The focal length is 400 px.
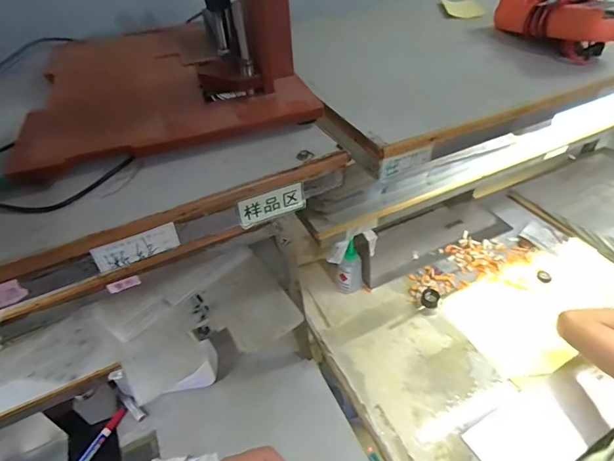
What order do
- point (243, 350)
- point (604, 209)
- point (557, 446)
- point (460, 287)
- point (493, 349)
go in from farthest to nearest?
point (604, 209) > point (460, 287) > point (493, 349) > point (557, 446) > point (243, 350)

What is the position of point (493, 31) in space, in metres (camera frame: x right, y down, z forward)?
(0.275, -0.293, 0.585)

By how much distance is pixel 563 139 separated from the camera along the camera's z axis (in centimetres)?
77.2

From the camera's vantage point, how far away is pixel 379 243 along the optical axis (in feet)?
3.588

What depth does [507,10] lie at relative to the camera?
546 mm

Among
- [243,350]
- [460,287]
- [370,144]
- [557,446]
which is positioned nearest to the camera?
[370,144]

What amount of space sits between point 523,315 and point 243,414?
0.663 meters

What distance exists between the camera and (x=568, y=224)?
110.0 cm

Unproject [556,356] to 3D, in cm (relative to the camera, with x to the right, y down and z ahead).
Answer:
(55.1, 27.7, 87.7)

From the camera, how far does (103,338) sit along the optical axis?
60.4 centimetres

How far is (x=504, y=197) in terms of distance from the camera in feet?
3.981

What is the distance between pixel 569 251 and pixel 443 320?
1.374 feet

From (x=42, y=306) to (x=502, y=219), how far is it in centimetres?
112.5

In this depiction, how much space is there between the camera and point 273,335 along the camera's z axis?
0.622 meters

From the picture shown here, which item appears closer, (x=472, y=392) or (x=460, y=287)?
(x=472, y=392)

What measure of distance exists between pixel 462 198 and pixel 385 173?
0.956 meters

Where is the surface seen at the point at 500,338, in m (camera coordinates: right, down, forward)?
(0.436, 0.244, 0.897)

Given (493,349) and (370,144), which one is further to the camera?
(493,349)

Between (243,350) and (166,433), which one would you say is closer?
(243,350)

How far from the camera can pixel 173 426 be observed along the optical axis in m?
0.785

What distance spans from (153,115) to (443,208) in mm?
958

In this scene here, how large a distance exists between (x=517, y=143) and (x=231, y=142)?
24.95 inches

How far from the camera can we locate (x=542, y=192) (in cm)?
121.6
